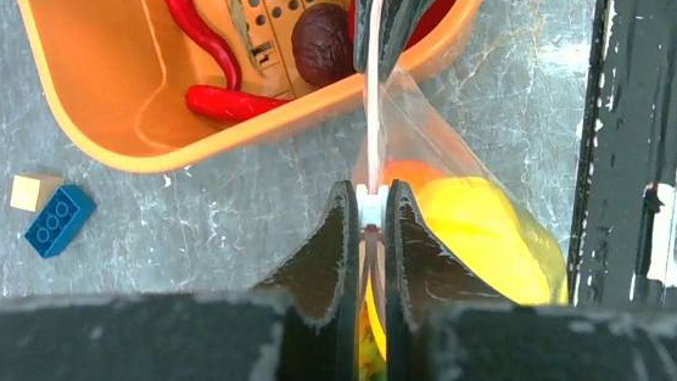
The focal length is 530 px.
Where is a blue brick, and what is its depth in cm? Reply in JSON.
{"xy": [63, 216], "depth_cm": 48.1}
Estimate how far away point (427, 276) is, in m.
0.08
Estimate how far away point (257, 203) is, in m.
0.46
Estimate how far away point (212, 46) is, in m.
0.43
